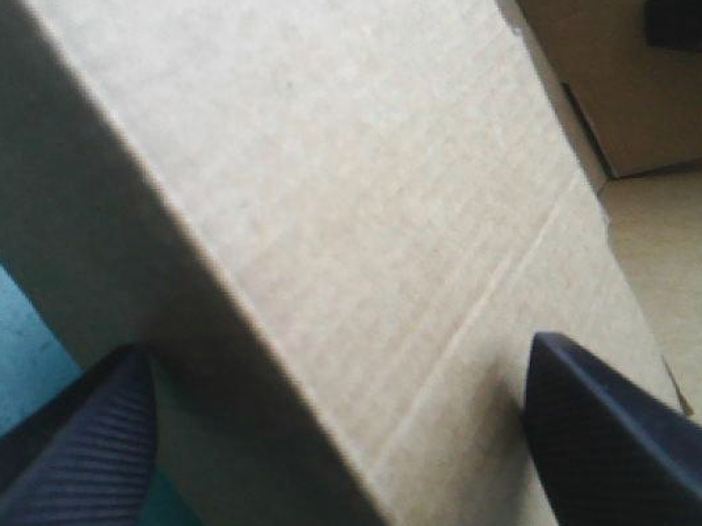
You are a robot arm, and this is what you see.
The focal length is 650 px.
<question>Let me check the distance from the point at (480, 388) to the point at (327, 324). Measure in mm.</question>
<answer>39 millimeters</answer>
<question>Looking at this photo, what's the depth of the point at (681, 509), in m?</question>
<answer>0.073 meters</answer>
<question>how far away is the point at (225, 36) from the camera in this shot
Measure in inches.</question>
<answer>3.7 inches</answer>
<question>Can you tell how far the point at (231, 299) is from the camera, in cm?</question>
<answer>8.8 centimeters</answer>
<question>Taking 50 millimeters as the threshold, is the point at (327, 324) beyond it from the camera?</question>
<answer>yes</answer>
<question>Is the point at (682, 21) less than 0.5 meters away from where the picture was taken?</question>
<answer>yes</answer>
